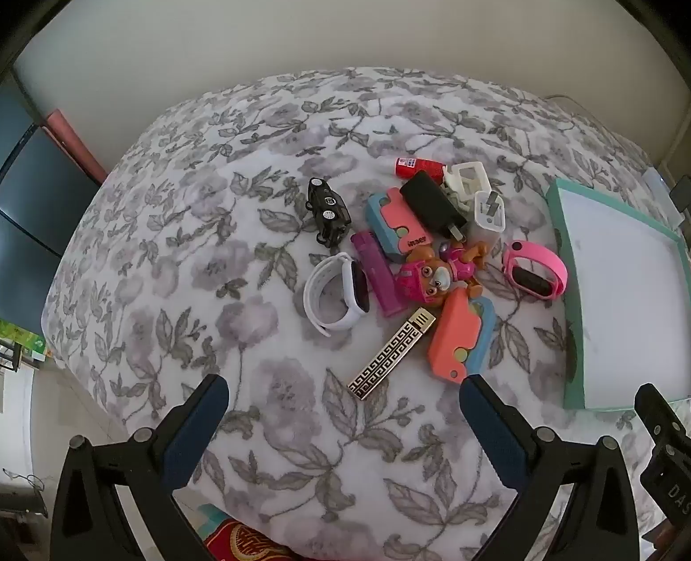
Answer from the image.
Looking through the camera, point (521, 141) is about 27.9 centimetres away.
By my estimate, point (253, 111) is 40.5 centimetres from the camera.
Looking at point (281, 220) and point (508, 297), the camera sits closer to point (508, 297).
Going straight from point (389, 348) to point (508, 297) covers 11.7 centimetres.
